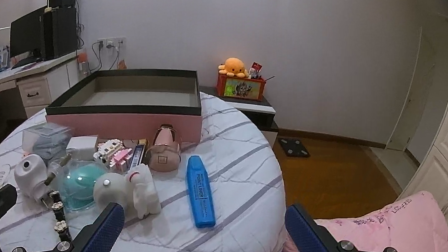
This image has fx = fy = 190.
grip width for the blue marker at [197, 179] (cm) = 2.4
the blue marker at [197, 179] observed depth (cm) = 22.3
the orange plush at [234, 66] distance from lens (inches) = 47.2
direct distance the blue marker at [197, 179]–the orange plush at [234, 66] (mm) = 1163
